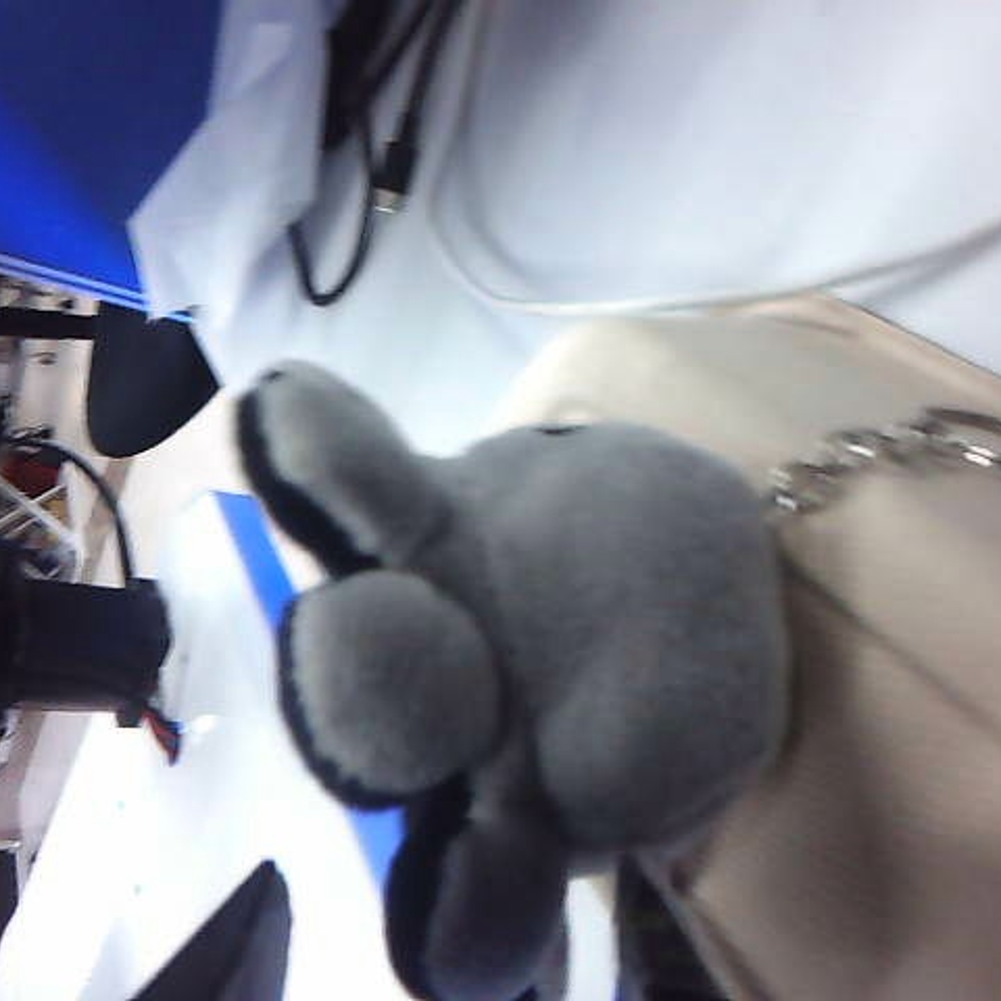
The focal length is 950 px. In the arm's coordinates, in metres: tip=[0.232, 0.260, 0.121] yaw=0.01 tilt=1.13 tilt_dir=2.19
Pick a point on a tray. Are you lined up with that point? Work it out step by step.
Tray: at (985, 691)
Where the gripper would land if lowered straight down: (753, 852)
Gap right in the picture ≈ 0.033 m
Gap up in the picture ≈ 0.020 m
Picture right, in the arm's axes = (cos(yaw), sin(yaw)) = (cos(0.01), sin(0.01)) = (1.000, 0.010)
Picture up, in the arm's axes = (-sin(yaw), cos(yaw)) = (-0.010, 1.000)
Move = gap right · picture right + gap up · picture up = 0.033 · (1.000, 0.010) + 0.020 · (-0.010, 1.000) = (0.033, 0.020) m
Goal = tip + move = (0.232, 0.260) + (0.033, 0.020) = (0.265, 0.280) m
Distance to move = √(0.033² + 0.020²) = 0.039 m
Lined up (within 0.02 m)? 0.039 ≥ 0.02, so no
